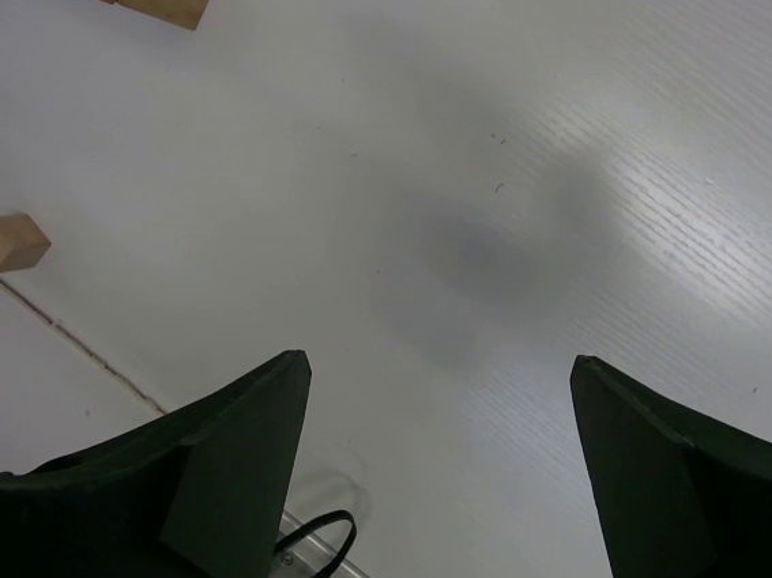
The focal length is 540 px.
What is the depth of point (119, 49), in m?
0.352
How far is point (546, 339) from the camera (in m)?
0.326
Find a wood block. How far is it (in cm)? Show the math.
Position in the image: (25, 244)
Edge pixels: (25, 215), (25, 267)
Size in pixels = 267 - 215 = 52 px
Physical size ≈ 3.8 cm
Depth = focal length * physical size / size in pixels = 540 * 3.8 / 52 = 39.5 cm
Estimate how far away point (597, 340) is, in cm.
31.9
